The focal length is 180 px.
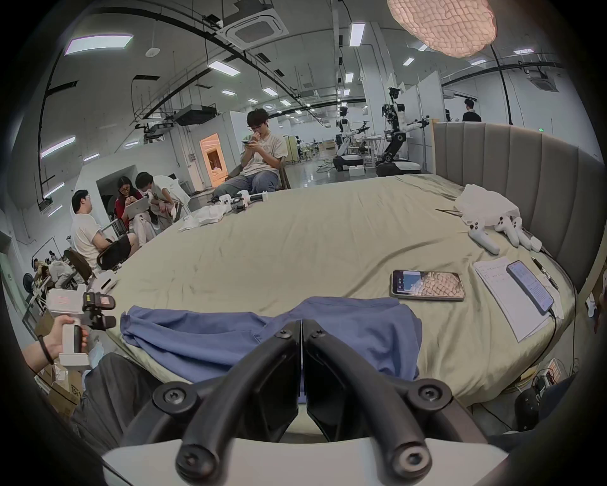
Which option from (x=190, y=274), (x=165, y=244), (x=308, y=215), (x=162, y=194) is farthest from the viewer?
(x=162, y=194)

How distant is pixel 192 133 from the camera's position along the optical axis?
597.6 centimetres

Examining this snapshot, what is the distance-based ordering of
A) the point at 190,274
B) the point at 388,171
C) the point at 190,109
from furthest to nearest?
the point at 190,109 → the point at 388,171 → the point at 190,274

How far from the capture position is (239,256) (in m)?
0.53

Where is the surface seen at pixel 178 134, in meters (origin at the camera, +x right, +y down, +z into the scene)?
(-5.363, -4.633, 5.517)

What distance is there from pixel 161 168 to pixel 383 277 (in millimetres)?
8689

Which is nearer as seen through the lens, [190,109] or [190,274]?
[190,274]

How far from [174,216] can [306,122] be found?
22.542 ft

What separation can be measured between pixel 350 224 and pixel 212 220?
2.409ft

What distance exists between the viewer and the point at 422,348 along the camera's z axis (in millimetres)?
201

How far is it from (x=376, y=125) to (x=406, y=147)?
1.93 m

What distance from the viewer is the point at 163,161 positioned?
220.53 inches

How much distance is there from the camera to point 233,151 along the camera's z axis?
649.5 centimetres

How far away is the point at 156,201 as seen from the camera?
176.8cm

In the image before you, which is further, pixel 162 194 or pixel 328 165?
pixel 328 165

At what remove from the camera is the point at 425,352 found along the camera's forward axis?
19.2cm

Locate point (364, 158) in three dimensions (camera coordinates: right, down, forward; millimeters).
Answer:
(1483, -2064, 3911)

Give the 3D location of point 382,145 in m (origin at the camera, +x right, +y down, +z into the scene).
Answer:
(1.893, -2.344, 3.640)

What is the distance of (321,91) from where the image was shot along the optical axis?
5.69 meters

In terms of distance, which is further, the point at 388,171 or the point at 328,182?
the point at 328,182

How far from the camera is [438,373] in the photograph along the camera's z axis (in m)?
0.16

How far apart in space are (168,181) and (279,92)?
693.2 centimetres

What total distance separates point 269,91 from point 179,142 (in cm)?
440.1
